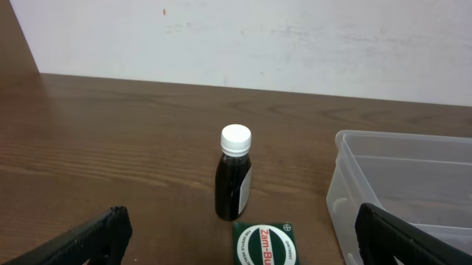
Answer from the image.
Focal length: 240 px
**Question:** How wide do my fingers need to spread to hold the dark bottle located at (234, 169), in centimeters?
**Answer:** 3.6

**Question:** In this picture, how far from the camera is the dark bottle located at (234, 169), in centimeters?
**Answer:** 24.5

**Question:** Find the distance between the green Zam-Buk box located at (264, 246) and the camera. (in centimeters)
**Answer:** 22.7

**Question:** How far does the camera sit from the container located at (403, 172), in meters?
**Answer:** 0.303

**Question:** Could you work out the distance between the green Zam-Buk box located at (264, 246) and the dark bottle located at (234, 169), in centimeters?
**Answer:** 7.9

